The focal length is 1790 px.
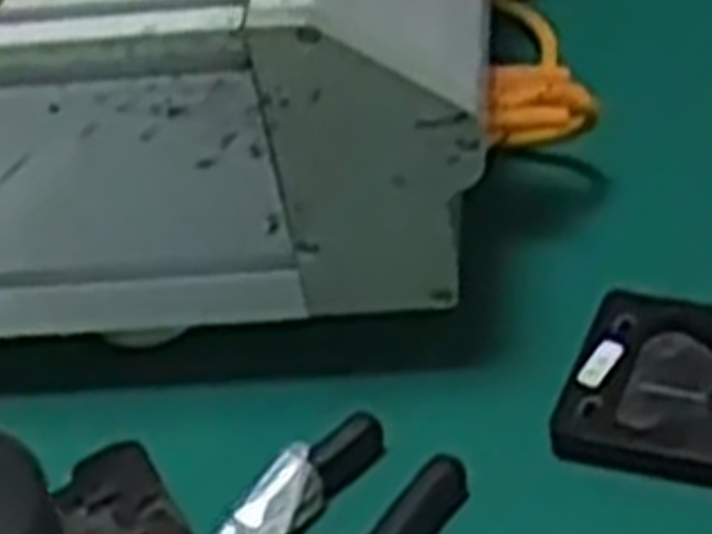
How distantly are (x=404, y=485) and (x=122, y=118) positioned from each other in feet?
0.466

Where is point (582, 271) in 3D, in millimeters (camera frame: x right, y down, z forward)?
(78, 2, 615)

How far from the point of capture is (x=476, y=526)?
0.552 metres

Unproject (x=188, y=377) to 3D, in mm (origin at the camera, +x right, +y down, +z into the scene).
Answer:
(-58, 39, 631)

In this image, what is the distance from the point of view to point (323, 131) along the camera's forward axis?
0.540 metres

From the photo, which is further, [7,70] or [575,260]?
[575,260]

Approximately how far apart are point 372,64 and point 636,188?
59.0cm

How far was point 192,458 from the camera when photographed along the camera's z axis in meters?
0.581

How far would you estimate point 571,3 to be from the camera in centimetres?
103.6

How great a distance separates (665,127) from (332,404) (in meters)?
0.497

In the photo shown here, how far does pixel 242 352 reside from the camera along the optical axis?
0.622 m

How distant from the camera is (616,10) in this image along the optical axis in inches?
39.73

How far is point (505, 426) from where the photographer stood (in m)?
0.573

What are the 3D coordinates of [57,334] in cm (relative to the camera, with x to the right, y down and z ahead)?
(-10.4, 2.4, 63.3)

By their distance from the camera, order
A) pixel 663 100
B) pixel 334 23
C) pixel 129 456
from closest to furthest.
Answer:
1. pixel 334 23
2. pixel 129 456
3. pixel 663 100

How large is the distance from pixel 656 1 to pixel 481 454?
18.55 inches

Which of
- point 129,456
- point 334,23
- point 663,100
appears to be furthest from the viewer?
point 663,100

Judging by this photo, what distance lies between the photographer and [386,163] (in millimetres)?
547

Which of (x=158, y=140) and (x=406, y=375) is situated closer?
(x=158, y=140)

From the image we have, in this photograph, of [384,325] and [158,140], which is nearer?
[158,140]

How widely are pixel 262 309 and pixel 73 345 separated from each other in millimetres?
82

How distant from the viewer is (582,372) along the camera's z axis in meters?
0.580

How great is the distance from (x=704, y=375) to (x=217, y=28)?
0.650 feet
